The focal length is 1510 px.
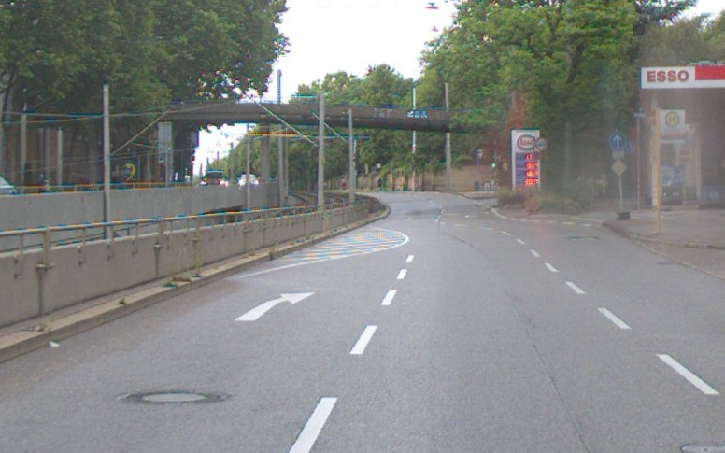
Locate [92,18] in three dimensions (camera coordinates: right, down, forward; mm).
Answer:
(-13604, -10102, 78154)

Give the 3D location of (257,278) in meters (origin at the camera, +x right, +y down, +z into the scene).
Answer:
(-1.77, 0.84, 26.19)

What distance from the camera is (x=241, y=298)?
70.7ft

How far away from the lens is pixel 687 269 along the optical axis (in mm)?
30170

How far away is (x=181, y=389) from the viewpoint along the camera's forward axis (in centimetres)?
1197

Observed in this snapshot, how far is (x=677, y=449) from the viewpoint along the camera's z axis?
9.11 metres

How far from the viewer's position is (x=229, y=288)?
78.8 ft

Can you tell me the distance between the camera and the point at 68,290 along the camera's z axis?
59.2 ft

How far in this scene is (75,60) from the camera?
7709 cm

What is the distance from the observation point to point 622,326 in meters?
17.6

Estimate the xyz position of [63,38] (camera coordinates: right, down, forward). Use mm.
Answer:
(-14775, -8933, 77111)

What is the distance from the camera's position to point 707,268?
1179 inches
